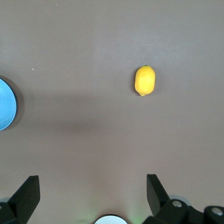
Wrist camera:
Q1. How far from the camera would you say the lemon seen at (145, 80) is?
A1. approximately 53.0cm

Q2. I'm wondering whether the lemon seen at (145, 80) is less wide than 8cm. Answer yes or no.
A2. yes

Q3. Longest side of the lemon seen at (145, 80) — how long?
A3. approximately 8.9cm

